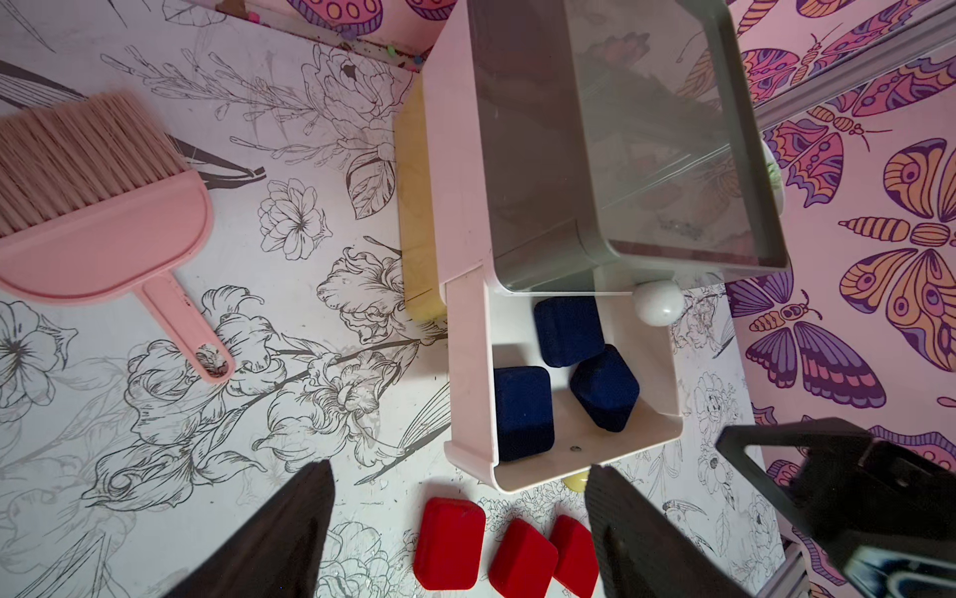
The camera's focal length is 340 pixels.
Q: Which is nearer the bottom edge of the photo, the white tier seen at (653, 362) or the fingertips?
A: the fingertips
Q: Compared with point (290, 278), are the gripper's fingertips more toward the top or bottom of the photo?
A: bottom
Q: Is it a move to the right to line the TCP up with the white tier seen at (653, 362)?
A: yes
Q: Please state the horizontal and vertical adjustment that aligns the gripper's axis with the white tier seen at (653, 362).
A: right by 167 mm and down by 95 mm
